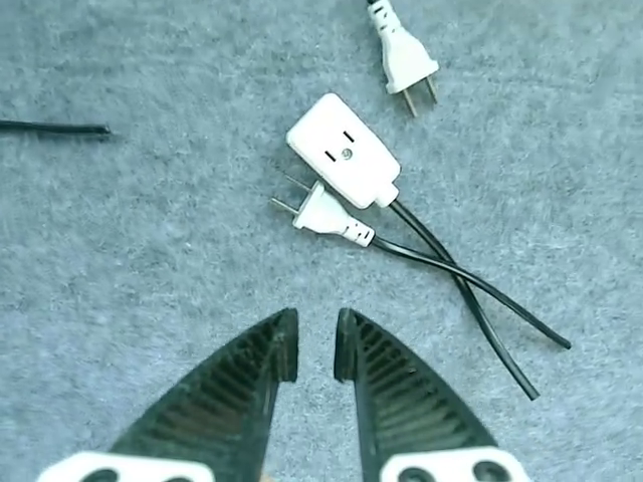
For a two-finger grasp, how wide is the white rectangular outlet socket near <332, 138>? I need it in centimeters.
3.0 centimeters.
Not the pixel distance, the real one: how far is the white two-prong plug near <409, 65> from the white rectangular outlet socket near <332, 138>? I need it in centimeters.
4.9 centimeters.
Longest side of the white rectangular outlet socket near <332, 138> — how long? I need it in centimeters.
4.8 centimeters.
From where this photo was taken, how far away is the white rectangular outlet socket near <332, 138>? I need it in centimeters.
20.0 centimeters.
